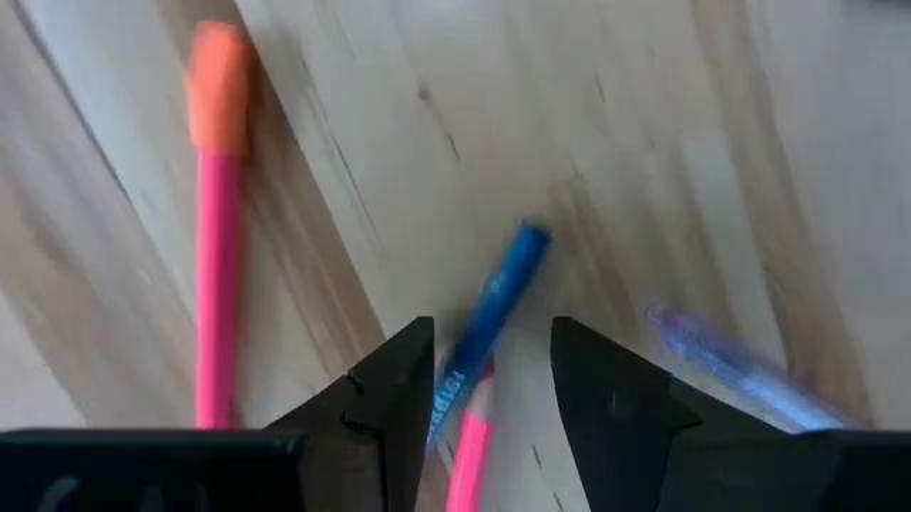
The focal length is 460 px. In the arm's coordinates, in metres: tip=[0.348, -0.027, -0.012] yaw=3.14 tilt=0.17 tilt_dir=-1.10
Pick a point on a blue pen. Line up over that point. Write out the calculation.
Blue pen: pixel (507, 282)
Spot straight below the gripper: (501, 341)
Gap right in the picture ≈ 0.001 m
Gap up in the picture ≈ 0.015 m
Picture right, in the arm's axes = (cos(yaw), sin(yaw)) = (cos(3.14), sin(3.14)) = (-1.000, 0.002)
Picture up, in the arm's axes = (-sin(yaw), cos(yaw)) = (-0.002, -1.000)
Move = gap right * picture right + gap up * picture up = 0.001 * (-1.000, 0.002) + 0.015 * (-0.002, -1.000) = (-0.001, -0.015) m
Target = tip + move = (0.348, -0.027) + (-0.001, -0.015) = (0.347, -0.042) m
Distance to move = sqrt((-0.001)^2 + (-0.015)^2) = 0.015 m
Lined up before moving (within 0.02 m)? 0.015 < 0.02, so yes
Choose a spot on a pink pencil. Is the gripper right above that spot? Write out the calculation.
Pink pencil: pixel (466, 478)
Spot straight below the gripper: (501, 341)
Gap right in the picture ≈ -0.009 m
Gap up in the picture ≈ -0.037 m
Picture right, in the arm's axes = (cos(yaw), sin(yaw)) = (cos(3.14), sin(3.14)) = (-1.000, 0.002)
Picture up, in the arm's axes = (-sin(yaw), cos(yaw)) = (-0.002, -1.000)
Move = gap right * picture right + gap up * picture up = -0.009 * (-1.000, 0.002) + (-0.037) * (-0.002, -1.000) = (0.009, 0.037) m
Target = tip + move = (0.348, -0.027) + (0.009, 0.037) = (0.357, 0.010) m
Distance to move = sqrt(0.009^2 + 0.037^2) = 0.038 m
Lined up (within 0.02 m)? 0.038 >= 0.02, so no
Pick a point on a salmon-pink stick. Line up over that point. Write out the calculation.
Salmon-pink stick: pixel (219, 59)
Spot straight below the gripper: (501, 341)
Gap right in the picture ≈ -0.060 m
Gap up in the picture ≈ 0.064 m
Picture right, in the arm's axes = (cos(yaw), sin(yaw)) = (cos(3.14), sin(3.14)) = (-1.000, 0.002)
Picture up, in the arm's axes = (-sin(yaw), cos(yaw)) = (-0.002, -1.000)
Move = gap right * picture right + gap up * picture up = -0.060 * (-1.000, 0.002) + 0.064 * (-0.002, -1.000) = (0.060, -0.064) m
Target = tip + move = (0.348, -0.027) + (0.060, -0.064) = (0.408, -0.091) m
Distance to move = sqrt(0.060^2 + (-0.064)^2) = 0.088 m
Lined up before moving (within 0.02 m)? 0.088 >= 0.02, so no
